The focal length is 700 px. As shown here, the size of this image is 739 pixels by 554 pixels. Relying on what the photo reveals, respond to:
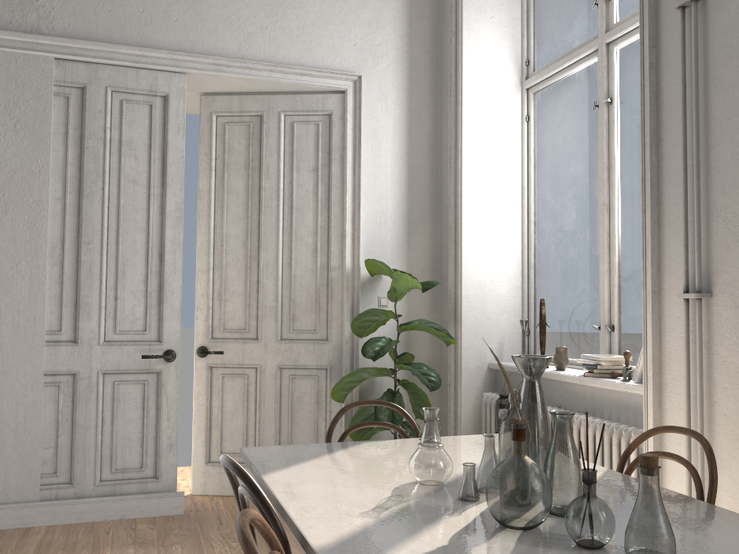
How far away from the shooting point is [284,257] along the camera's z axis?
4.88m

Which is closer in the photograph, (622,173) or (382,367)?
(622,173)

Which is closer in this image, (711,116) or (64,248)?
(711,116)

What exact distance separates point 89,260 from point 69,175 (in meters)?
0.54

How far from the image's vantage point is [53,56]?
429cm

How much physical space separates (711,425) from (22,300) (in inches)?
147

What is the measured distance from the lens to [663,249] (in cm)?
287

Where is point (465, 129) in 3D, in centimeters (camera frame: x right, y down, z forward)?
(65, -101, 474)

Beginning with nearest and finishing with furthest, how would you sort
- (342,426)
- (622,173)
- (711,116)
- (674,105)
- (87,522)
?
(711,116) < (674,105) < (622,173) < (87,522) < (342,426)

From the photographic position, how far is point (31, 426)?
417 centimetres

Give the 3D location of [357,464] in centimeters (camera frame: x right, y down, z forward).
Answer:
(-4, 62, 231)

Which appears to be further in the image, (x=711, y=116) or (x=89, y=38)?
(x=89, y=38)

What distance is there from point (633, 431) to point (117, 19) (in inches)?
151

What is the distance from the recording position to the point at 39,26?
4274 millimetres

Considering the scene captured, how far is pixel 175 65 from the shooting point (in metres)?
4.51

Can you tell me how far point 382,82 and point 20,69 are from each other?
7.63ft

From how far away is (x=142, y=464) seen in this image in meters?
4.39

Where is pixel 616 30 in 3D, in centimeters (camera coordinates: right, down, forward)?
(139, -139, 391)

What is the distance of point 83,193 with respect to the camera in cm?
432

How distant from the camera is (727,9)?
2.58 meters

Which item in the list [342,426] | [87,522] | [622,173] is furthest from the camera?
[342,426]

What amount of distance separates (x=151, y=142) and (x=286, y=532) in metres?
2.55

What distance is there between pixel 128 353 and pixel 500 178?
2.71m
